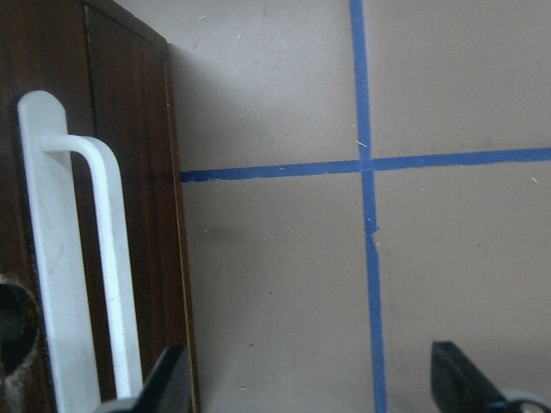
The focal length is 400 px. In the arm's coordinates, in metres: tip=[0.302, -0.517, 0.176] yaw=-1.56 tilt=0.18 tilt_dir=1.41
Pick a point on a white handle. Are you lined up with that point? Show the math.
White handle: pixel (48, 145)
Spot straight below the gripper: (329, 263)
Offset right in the picture ≈ -0.120 m
Offset up in the picture ≈ 0.087 m
Picture right, in the arm's axes = (cos(yaw), sin(yaw)) = (cos(-1.56), sin(-1.56)) = (0.011, -1.000)
Picture up, in the arm's axes = (-sin(yaw), cos(yaw)) = (1.000, 0.011)
Move = offset right * picture right + offset up * picture up = -0.120 * (0.011, -1.000) + 0.087 * (1.000, 0.011) = (0.086, 0.121) m
New position = tip + move = (0.302, -0.517) + (0.086, 0.121) = (0.388, -0.396) m
Distance to move = sqrt(0.086^2 + 0.121^2) = 0.148 m
Lined up (within 0.02 m)? 0.148 >= 0.02, so no
